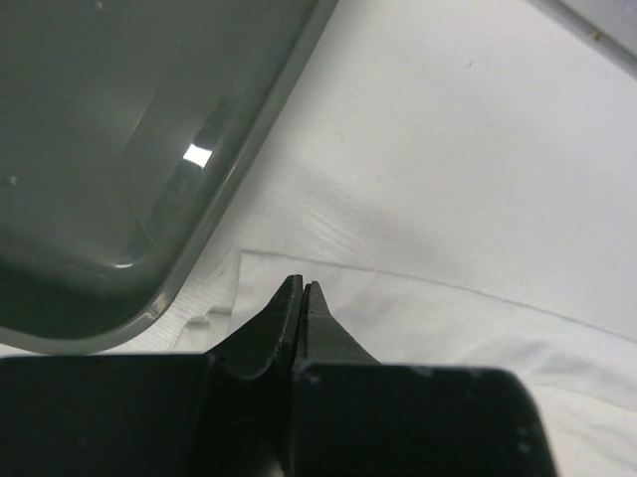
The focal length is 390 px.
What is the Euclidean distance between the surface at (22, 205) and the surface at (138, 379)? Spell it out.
ten inches
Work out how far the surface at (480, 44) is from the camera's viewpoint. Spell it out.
ten inches
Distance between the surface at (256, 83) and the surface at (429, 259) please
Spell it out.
six inches
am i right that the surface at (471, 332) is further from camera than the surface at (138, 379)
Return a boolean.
true
